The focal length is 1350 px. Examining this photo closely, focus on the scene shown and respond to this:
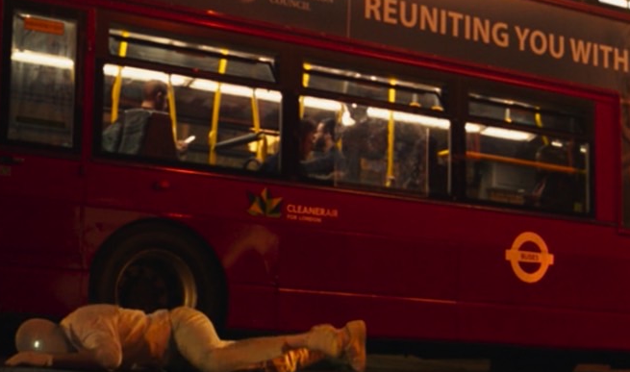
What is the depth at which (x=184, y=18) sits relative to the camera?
10150 millimetres

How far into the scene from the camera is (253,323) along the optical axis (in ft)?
33.4

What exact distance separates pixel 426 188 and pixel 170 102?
244 cm

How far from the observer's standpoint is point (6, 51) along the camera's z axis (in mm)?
9442

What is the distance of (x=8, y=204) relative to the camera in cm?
929

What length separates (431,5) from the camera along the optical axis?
37.4 feet

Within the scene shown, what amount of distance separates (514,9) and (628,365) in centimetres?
373

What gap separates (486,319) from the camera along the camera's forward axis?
11.4 m

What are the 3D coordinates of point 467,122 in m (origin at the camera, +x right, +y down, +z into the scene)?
(1.32, -0.55, 11.60)

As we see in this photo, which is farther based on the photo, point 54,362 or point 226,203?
point 226,203

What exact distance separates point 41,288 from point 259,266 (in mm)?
1716

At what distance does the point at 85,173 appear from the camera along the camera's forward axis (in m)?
9.63

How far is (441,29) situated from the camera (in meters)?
11.4

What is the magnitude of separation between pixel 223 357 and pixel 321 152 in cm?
284

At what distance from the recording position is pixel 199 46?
1022cm

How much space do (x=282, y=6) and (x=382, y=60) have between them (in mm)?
1021

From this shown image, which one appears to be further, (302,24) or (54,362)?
(302,24)

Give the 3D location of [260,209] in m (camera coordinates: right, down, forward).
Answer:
(-0.41, 0.18, 10.32)

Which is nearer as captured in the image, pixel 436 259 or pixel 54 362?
pixel 54 362

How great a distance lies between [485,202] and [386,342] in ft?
5.04

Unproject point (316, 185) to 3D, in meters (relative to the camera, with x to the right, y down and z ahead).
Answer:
(0.02, -0.01, 10.67)
